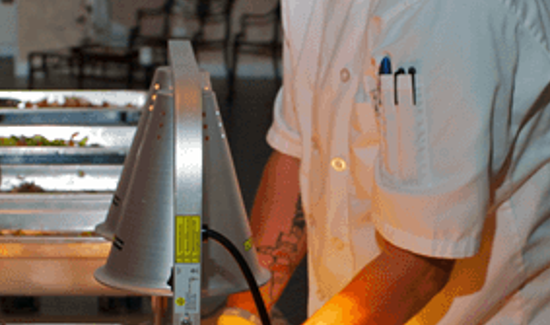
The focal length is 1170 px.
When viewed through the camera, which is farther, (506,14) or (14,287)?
(14,287)

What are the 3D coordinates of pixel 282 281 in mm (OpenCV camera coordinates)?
(10, 160, 1602)

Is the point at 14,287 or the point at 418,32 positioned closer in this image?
the point at 418,32

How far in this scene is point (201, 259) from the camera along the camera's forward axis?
0.87 m

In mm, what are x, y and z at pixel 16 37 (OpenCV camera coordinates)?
(-2120, -1019, 9552)

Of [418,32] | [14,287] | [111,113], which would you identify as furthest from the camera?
[111,113]

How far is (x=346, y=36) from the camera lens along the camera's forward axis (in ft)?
4.55

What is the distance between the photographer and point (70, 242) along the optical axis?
5.83 ft

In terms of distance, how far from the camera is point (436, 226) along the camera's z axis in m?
1.19

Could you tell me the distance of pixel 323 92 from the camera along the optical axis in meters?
1.45

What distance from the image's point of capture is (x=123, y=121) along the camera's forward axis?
3167mm

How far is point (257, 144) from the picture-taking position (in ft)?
21.8

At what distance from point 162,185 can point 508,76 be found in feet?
1.55

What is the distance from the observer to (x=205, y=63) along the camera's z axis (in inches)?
372

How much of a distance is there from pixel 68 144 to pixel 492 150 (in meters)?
1.83

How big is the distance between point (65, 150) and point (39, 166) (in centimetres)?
21

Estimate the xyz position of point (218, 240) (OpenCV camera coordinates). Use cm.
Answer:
(-4, 6, 89)

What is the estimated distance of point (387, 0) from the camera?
1234 mm

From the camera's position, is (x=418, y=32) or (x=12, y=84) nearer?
(x=418, y=32)

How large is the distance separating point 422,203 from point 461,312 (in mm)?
236

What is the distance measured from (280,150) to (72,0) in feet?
26.3

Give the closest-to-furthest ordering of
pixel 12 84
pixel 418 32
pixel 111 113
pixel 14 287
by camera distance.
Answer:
pixel 418 32, pixel 14 287, pixel 111 113, pixel 12 84

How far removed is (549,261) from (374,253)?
202mm
